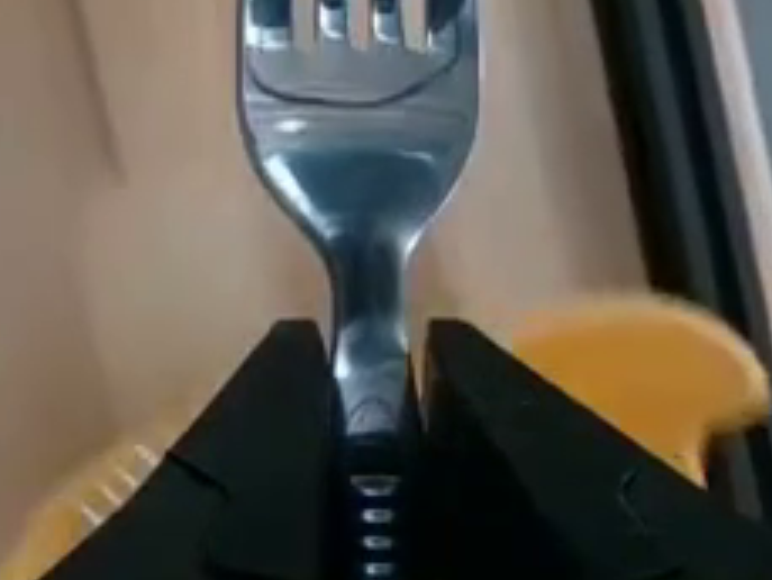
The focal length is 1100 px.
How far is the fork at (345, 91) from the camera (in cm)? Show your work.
Physical span ≈ 2.2 cm
Opposite edges: (241, 91), (477, 91)
Span in the image = 477 - 241 = 236 px
Depth = focal length · physical span / span in the image = 1100 · 2.2 / 236 = 10.3 cm
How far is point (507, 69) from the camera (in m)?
0.28
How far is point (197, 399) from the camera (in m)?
0.25
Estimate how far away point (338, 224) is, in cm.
9.9
